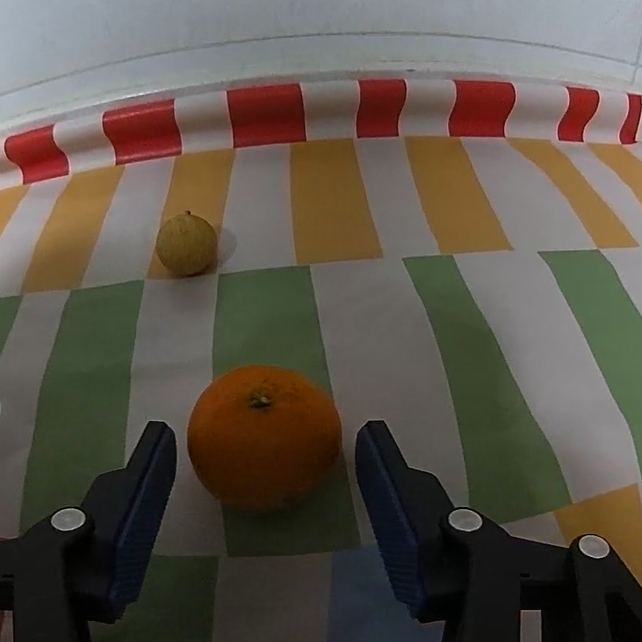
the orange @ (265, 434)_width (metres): 0.041
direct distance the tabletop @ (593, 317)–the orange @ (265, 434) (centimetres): 15.2
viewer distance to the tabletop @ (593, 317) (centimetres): 16.1
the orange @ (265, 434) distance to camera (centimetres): 11.0
